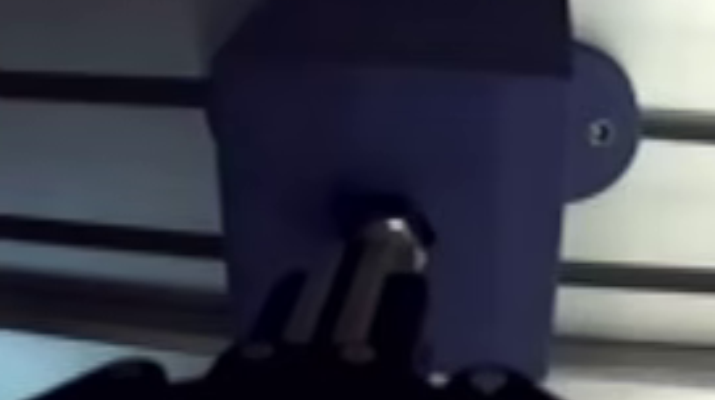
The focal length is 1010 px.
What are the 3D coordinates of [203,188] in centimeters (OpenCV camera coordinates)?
(-4.6, -0.3, 29.9)

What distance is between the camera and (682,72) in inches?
10.15

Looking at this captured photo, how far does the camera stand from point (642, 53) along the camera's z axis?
25.8 centimetres

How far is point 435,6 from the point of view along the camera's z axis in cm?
23.5

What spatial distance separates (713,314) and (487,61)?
0.137 meters

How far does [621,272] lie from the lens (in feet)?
0.964

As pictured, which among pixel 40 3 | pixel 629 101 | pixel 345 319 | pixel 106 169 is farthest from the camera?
pixel 106 169

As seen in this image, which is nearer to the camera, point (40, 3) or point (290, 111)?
point (290, 111)

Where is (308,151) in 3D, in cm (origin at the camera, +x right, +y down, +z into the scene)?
(-1.0, -1.0, 20.8)

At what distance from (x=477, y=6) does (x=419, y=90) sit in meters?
0.044

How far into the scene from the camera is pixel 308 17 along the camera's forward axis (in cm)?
22.8

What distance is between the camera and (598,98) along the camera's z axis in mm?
254

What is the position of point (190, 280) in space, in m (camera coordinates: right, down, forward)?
(-0.053, 0.025, 0.317)

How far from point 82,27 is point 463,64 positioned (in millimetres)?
131

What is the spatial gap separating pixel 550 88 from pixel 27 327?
0.679 feet

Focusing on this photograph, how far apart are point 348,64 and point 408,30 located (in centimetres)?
2.5

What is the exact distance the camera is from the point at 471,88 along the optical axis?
19.7 centimetres

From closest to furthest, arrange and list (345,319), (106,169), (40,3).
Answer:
(345,319) → (40,3) → (106,169)

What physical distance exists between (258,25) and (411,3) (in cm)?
3.8

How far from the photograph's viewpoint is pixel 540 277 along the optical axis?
0.212 meters

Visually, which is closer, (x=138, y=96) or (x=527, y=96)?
(x=527, y=96)

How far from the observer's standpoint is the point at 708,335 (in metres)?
0.296
